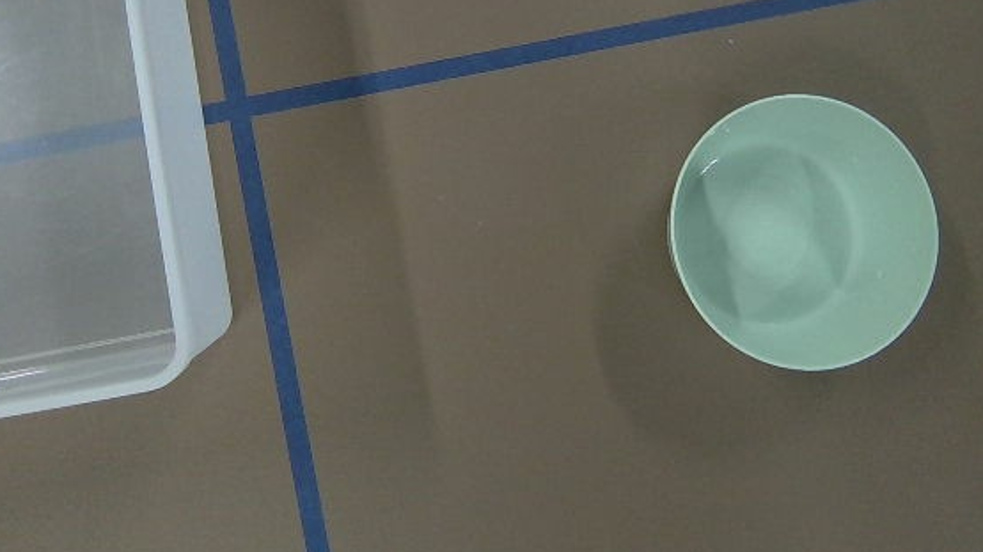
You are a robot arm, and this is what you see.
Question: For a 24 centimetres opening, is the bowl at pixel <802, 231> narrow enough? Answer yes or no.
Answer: Yes

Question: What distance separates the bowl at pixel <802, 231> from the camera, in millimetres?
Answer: Approximately 398 millimetres

